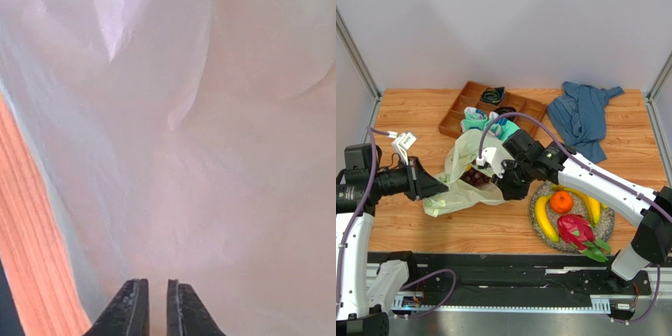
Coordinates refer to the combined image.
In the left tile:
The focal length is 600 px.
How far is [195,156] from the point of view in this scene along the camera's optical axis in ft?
0.874

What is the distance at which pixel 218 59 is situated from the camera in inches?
10.30

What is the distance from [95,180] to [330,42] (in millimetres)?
119

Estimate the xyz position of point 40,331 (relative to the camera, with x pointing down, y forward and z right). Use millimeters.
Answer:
(90, 320, -70)

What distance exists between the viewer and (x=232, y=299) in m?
0.262

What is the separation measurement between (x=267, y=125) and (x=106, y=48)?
0.261 feet

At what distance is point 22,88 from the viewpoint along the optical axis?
253 mm

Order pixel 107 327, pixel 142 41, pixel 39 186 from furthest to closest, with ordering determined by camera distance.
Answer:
pixel 39 186 → pixel 142 41 → pixel 107 327

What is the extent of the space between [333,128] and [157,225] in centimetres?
9.2

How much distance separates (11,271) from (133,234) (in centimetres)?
9.9

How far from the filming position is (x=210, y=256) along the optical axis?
0.869ft

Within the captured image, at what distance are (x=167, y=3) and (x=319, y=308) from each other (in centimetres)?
14.9

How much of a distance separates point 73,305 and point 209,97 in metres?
0.135

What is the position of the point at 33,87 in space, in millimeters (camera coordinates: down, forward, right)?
(-33, 253, -56)

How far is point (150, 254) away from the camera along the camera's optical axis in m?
0.254

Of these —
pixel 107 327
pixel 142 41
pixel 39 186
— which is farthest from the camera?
pixel 39 186

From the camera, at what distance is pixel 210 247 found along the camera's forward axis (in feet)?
0.871

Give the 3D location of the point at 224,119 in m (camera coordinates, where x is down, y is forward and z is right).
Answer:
(-0.021, 0.269, 0.025)

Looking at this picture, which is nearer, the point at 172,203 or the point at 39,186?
the point at 172,203

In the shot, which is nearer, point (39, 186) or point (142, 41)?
point (142, 41)

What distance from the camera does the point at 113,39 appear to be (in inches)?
9.77

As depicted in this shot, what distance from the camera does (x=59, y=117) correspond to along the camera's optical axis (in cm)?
25.3

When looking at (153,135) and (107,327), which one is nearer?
(107,327)
